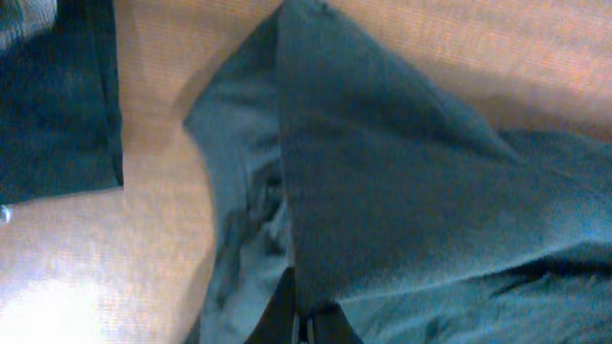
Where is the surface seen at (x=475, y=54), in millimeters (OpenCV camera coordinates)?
(134, -94, 244)

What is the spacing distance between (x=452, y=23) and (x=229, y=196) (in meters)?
0.215

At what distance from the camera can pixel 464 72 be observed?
0.245 meters

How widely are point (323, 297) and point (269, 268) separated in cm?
16.1

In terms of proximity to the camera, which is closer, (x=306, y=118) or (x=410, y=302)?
(x=306, y=118)

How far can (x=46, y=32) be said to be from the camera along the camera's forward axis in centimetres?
16.2

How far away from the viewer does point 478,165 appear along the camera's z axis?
22.1cm

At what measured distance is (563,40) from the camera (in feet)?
0.838

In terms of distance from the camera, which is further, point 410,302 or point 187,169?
point 410,302

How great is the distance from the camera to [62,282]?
0.702ft

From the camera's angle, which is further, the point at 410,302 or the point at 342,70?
the point at 410,302

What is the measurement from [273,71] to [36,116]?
0.138 metres

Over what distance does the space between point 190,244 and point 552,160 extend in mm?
286

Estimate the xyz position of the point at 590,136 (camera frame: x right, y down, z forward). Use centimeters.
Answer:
(25.2, -3.3, 27.3)

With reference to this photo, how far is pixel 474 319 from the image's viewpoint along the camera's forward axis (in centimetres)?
27.4

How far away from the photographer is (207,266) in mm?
230

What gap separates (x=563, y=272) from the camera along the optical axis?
0.917 feet
